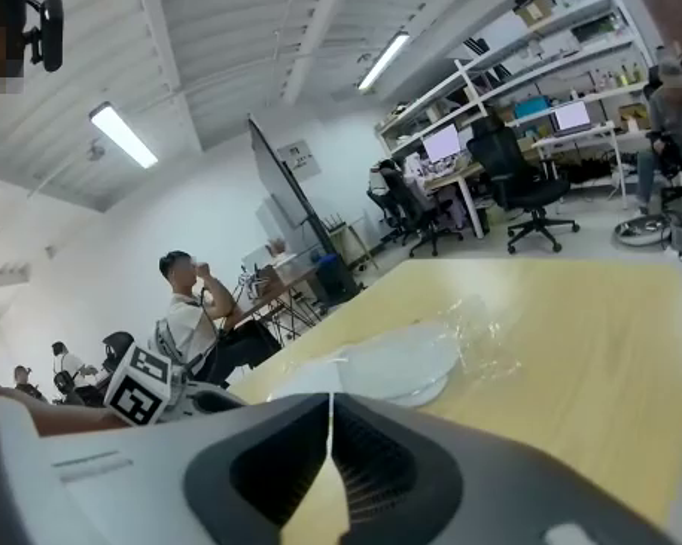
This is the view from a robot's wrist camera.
Do you think the spot at 174,322 or the point at 381,359 is closer to the camera? -> The point at 381,359
The point at 486,329 or the spot at 209,255, farther from camera? -> The spot at 209,255
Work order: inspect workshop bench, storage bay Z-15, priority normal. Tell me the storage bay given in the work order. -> Storage bay Z-15
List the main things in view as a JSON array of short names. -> ["table", "clear plastic wrapping", "white flat item", "gripper", "black and white square marker", "office chairs", "desks", "monitors", "shelves", "ceiling lights", "people"]
The spot at 399,204 — depth (centimetres)? -> 249 centimeters
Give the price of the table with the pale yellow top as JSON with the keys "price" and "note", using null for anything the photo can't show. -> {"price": null, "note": "The photo can't show what the table cost."}
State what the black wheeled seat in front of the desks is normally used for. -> It is normally used for sitting on while working at a desk.
